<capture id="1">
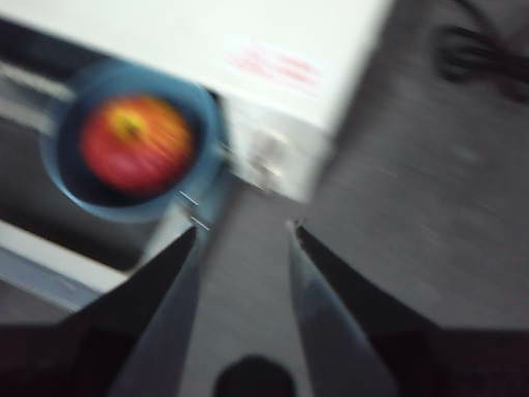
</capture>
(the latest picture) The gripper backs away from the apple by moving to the right.
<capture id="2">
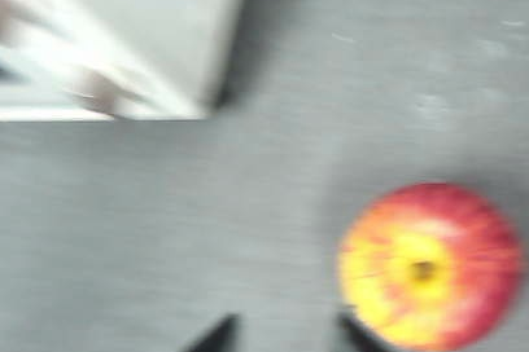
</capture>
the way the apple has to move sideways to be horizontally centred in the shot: left.
